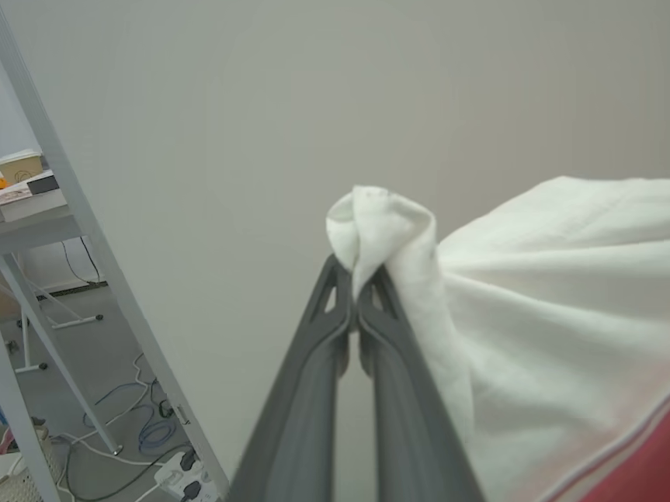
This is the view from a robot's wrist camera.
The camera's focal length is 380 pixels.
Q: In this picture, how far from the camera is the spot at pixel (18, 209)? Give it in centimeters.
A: 54.7
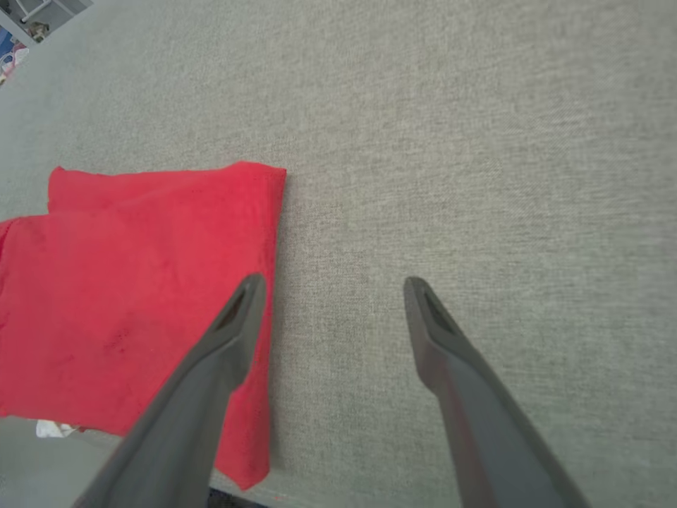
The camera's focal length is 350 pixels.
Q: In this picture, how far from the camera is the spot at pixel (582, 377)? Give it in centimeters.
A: 12.1
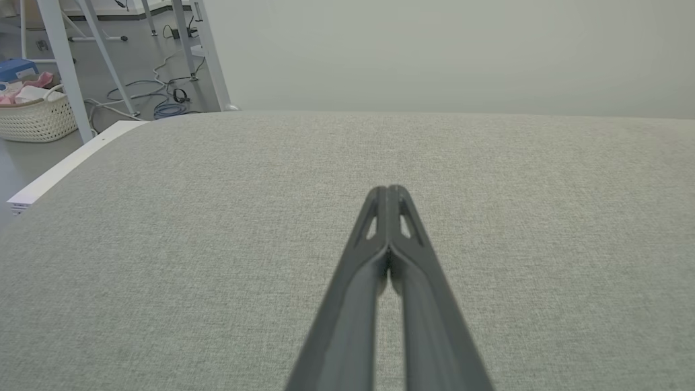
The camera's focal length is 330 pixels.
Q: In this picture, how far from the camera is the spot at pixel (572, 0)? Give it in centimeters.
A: 49.2
